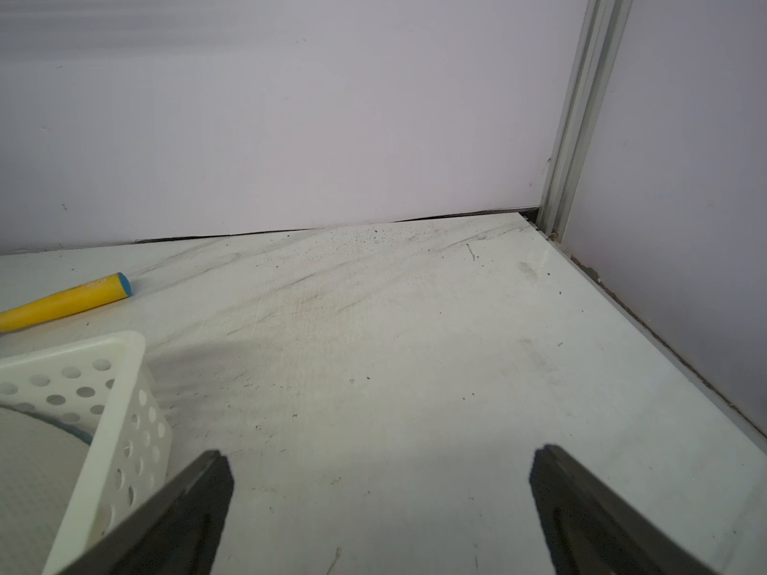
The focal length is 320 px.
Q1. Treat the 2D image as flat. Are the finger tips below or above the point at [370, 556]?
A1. In the 2D image, the finger tips are above the point at [370, 556].

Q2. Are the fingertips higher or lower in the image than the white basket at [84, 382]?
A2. In the image, the fingertips appear lower than the white basket at [84, 382].

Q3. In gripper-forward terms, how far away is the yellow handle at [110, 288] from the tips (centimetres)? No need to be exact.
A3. Roughly 22 cm.

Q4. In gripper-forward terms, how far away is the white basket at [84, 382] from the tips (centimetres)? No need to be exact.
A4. Roughly 8 cm.

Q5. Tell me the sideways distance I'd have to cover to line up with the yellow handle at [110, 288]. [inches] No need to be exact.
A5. About 11 in to the left.

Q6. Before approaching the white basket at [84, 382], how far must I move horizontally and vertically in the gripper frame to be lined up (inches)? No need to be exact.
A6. You'd move 7 in to the left and 2 in down.

